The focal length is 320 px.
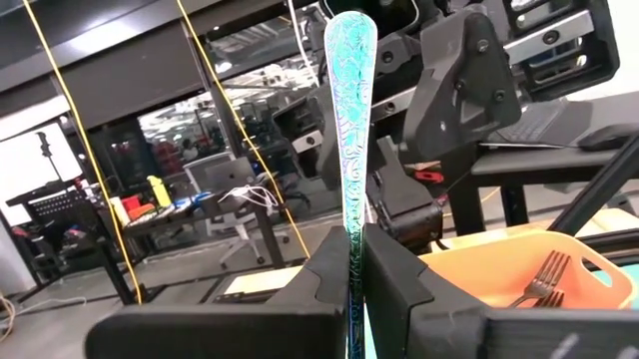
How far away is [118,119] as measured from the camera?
3.282 meters

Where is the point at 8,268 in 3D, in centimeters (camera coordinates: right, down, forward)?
(-322.4, 88.4, 329.2)

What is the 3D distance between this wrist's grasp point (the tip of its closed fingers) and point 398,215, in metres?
0.332

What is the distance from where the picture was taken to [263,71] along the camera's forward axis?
333.6 cm

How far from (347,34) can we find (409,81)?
107mm

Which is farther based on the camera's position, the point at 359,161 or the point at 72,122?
the point at 72,122

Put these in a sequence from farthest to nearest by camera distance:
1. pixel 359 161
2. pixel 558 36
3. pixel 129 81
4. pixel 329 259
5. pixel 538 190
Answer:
1. pixel 129 81
2. pixel 538 190
3. pixel 558 36
4. pixel 359 161
5. pixel 329 259

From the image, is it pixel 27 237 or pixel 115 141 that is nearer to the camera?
pixel 27 237

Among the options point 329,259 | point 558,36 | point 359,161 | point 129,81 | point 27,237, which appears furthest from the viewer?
point 129,81

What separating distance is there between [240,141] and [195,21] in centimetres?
118.3

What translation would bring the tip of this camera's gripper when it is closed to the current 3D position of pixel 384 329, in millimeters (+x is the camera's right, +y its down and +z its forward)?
(4, 15, -36)

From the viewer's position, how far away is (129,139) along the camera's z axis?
3332mm

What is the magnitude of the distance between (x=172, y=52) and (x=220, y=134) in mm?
894

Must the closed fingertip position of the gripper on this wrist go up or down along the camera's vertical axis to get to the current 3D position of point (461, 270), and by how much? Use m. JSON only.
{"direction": "down", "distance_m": 0.095}

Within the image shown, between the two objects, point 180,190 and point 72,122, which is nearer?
point 180,190

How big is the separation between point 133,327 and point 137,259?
412.4 cm

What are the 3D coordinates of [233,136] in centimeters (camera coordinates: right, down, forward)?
(-88.7, -46.4, 321.2)

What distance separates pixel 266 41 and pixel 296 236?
6.502 ft

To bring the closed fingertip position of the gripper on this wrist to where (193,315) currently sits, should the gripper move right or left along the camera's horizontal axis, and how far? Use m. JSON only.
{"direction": "left", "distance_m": 0.024}

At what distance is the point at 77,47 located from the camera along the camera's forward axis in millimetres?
3085

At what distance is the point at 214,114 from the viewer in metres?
3.286

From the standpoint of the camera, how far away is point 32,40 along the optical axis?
10.415ft

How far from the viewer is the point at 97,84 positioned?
3202mm

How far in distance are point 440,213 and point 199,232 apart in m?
3.417

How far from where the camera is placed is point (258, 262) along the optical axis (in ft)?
9.098

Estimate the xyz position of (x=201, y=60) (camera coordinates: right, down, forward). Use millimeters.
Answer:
(-1177, -1190, 3122)

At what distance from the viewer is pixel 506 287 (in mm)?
408
